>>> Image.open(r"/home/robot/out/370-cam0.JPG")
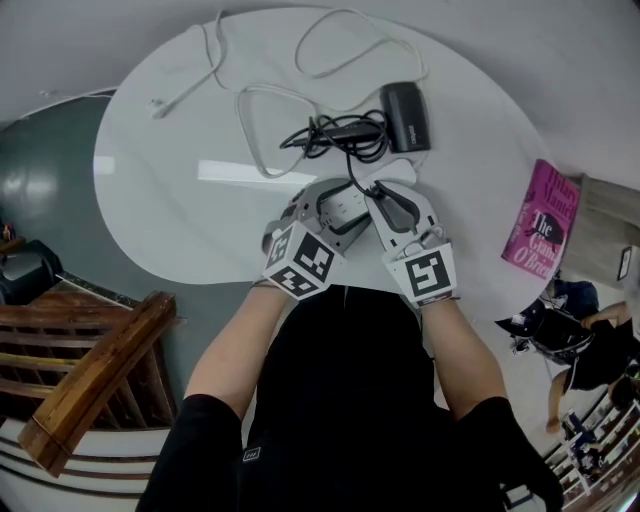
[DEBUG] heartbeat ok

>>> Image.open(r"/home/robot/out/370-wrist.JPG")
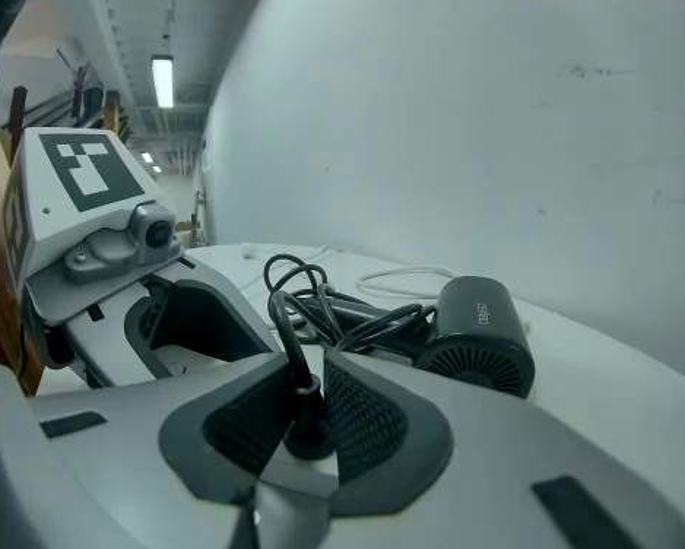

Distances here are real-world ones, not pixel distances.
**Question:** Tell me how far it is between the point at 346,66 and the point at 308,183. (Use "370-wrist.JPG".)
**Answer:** 36.6cm

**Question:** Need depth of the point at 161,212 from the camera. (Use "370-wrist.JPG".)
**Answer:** 9.6cm

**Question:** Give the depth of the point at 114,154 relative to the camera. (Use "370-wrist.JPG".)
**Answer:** 7.6cm

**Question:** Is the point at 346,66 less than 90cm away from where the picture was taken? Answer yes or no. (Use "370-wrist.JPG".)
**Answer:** yes

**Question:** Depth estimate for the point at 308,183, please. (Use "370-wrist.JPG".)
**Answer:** 67.4cm

